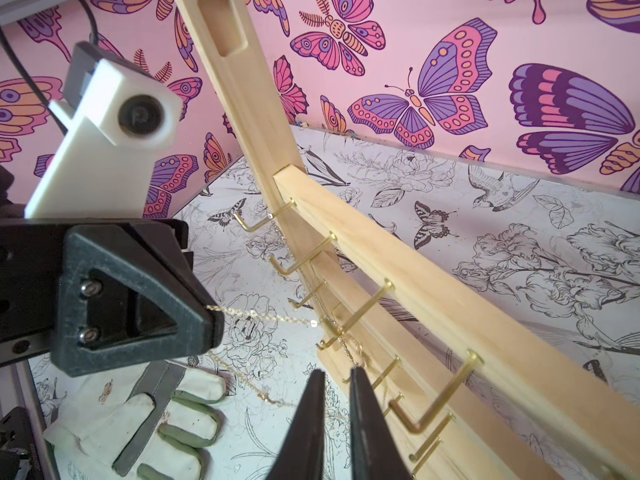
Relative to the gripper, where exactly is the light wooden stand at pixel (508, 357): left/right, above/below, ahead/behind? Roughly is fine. Go 2 inches right, 1 inch up and 0 inches back.
